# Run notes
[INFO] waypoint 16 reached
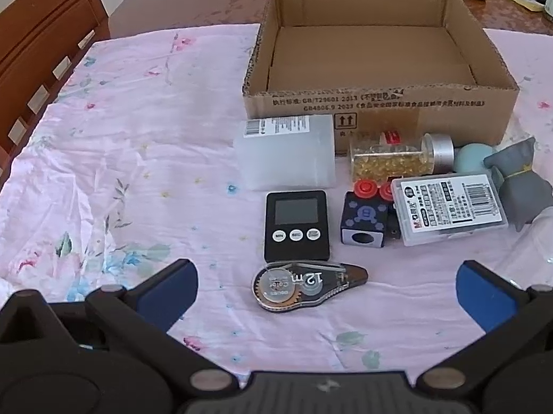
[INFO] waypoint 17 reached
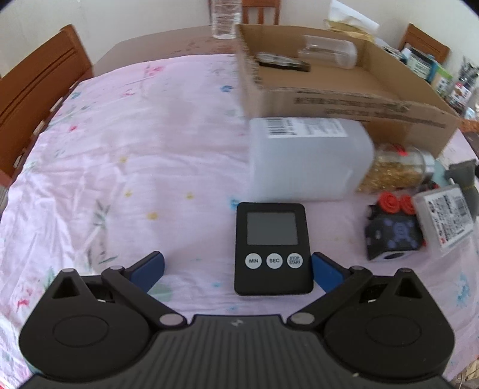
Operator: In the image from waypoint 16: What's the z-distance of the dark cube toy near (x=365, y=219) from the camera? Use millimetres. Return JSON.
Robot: {"estimate_mm": 303}
